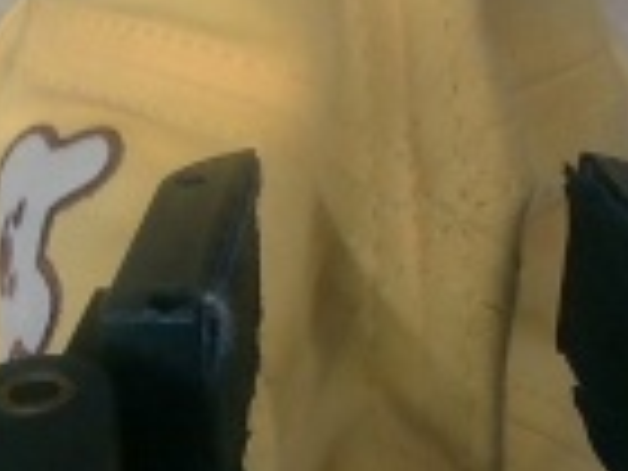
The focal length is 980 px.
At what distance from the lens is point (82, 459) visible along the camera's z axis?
6.3cm

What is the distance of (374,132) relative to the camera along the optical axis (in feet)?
0.301

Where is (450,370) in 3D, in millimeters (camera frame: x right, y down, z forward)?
(13, 12, 91)

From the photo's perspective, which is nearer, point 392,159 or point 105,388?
point 105,388

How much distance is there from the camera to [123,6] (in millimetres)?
150

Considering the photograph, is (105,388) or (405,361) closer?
(105,388)

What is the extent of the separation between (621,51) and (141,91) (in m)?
0.142

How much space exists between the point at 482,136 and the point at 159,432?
0.040 meters

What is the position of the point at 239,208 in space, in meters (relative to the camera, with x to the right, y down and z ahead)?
(-0.007, -0.003, 0.091)

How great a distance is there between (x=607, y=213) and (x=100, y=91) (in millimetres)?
89

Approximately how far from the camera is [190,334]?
74 mm

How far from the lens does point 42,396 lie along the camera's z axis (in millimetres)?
71

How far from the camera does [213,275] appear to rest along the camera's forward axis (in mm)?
79

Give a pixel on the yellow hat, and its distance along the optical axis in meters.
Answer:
[379,105], 0.092 meters

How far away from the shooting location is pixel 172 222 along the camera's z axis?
0.289ft

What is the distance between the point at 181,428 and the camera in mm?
75

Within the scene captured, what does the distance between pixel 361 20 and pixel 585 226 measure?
1.19 inches
